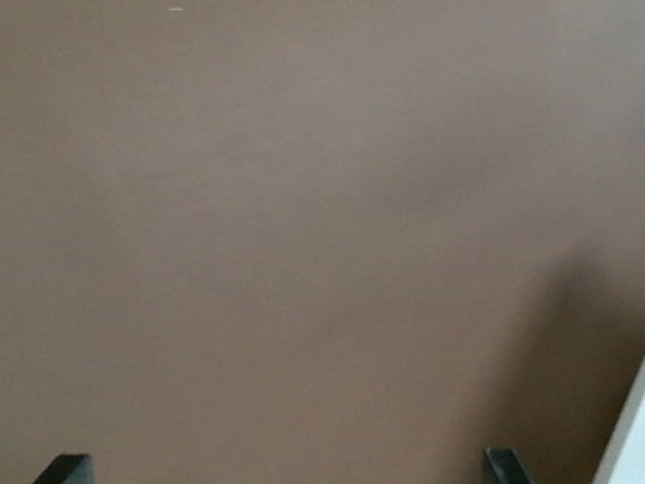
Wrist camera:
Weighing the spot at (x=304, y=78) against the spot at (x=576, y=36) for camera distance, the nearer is the spot at (x=304, y=78).
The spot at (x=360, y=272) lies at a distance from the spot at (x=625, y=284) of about 259 millimeters.
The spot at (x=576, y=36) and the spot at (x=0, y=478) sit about 563 millimeters from each other.
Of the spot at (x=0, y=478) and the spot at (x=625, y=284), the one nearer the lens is the spot at (x=0, y=478).
